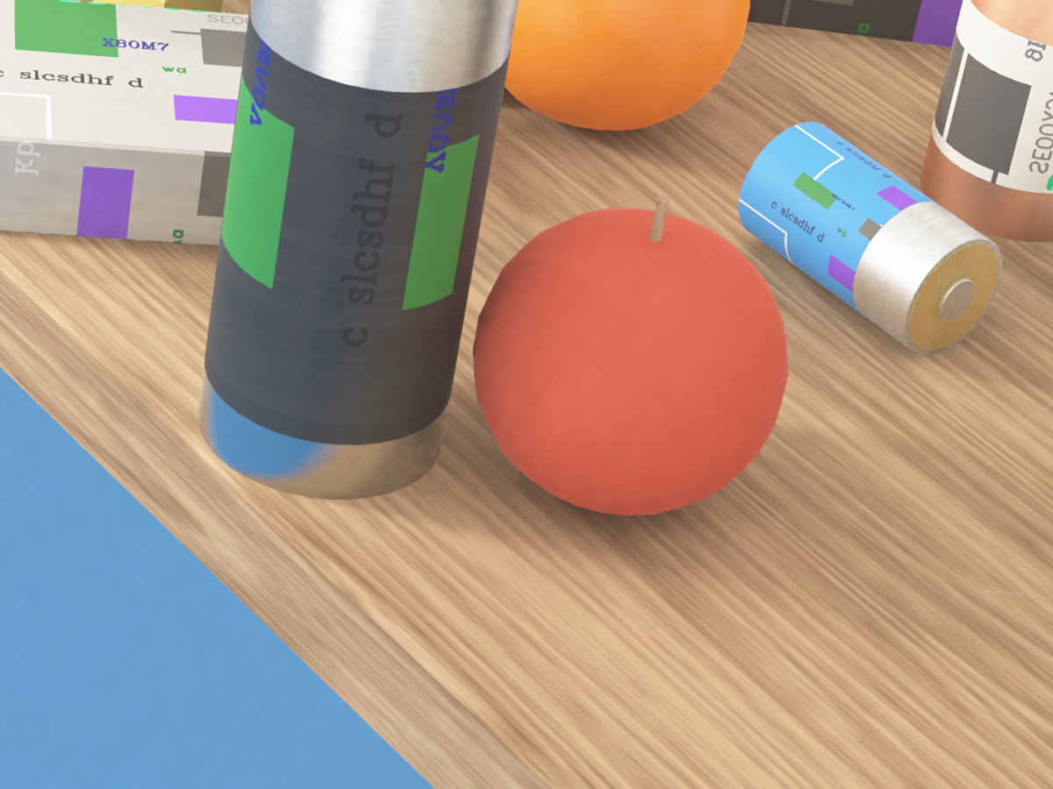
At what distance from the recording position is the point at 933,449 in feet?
2.924

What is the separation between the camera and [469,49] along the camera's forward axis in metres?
0.781

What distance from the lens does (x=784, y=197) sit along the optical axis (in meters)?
0.933

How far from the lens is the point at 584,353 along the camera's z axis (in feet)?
2.656

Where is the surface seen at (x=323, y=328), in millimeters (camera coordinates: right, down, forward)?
(-44, -14, 812)

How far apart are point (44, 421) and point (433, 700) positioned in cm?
141.1

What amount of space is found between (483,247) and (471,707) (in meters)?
0.180

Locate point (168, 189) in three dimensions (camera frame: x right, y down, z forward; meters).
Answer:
(-0.086, -0.049, 0.905)

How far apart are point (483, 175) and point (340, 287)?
39mm

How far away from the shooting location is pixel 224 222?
2.702 feet

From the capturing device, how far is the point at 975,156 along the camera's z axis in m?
0.971

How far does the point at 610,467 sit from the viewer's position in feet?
2.680

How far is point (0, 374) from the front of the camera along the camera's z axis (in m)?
2.214

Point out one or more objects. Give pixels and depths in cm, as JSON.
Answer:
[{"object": "battery", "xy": [870, 238], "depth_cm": 91.6}]

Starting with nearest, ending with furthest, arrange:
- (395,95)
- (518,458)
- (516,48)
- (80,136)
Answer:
(395,95)
(518,458)
(80,136)
(516,48)

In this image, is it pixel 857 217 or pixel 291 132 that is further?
pixel 857 217

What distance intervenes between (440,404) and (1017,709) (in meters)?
0.144

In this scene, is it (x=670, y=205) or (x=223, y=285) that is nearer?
(x=223, y=285)
